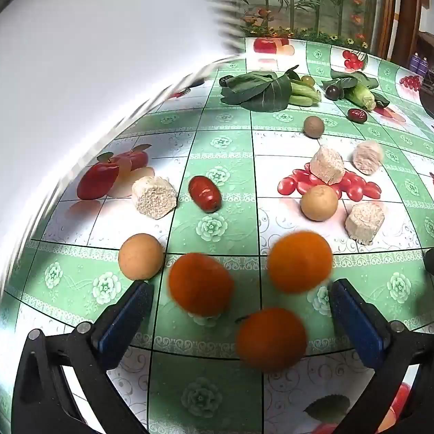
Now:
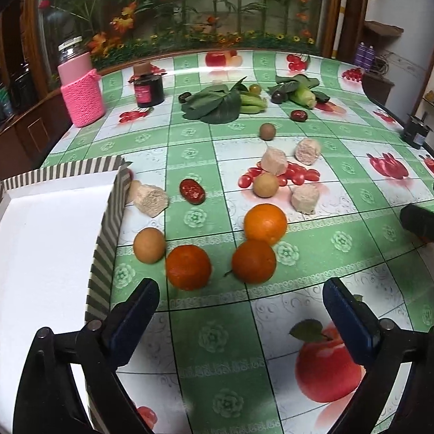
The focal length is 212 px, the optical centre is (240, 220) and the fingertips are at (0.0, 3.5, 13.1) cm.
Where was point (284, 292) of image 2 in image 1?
[312, 355]
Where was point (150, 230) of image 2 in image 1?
[144, 238]
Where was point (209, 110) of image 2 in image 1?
[252, 95]
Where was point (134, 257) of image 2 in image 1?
[119, 268]
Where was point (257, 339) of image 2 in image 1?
[259, 411]
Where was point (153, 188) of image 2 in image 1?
[153, 184]
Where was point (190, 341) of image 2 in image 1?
[170, 395]
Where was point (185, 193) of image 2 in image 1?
[197, 195]
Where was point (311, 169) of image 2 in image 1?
[371, 182]
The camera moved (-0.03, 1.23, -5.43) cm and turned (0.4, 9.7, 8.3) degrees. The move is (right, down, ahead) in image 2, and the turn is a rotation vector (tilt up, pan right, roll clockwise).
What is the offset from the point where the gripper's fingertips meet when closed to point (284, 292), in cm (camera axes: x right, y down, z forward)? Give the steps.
In image 1: (312, 355)
Lens distortion: too large to triangulate
Estimated depth ~ 14.9 cm
Right of the camera ~ 3.2 cm
Down from the camera ~ 5.4 cm
Offset = (right, down, depth) - fingertips = (3.2, 5.4, 14.9) - (0.0, 3.5, 13.1) = (3.2, 1.9, 1.8) cm
Between the fingers? no
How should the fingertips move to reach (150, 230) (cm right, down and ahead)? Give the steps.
In image 1: (144, 238)
Lens distortion: small
Corrected for the turn = (144, 238) rotated by (-0.4, -9.7, -8.3) degrees = (101, 259)
Parallax in x = 101 - 150 = -49 px
Pixels from centre = 101 - 240 = -139 px
Depth = (focal length * move right - pixels from centre * move ahead) / parallax = (212 * (-0.03) - (-139) * (-5.43)) / (-49) = (-6.36 - 754.77) / (-49) = -761.13 / (-49) = 15.5 cm
Right of the camera ~ -7.0 cm
Down from the camera ~ 0.8 cm
Offset = (right, down, depth) - fingertips = (-7.0, 0.8, 15.5) - (0.0, 3.5, 13.1) = (-7.0, -2.7, 2.4) cm
Between the fingers? no
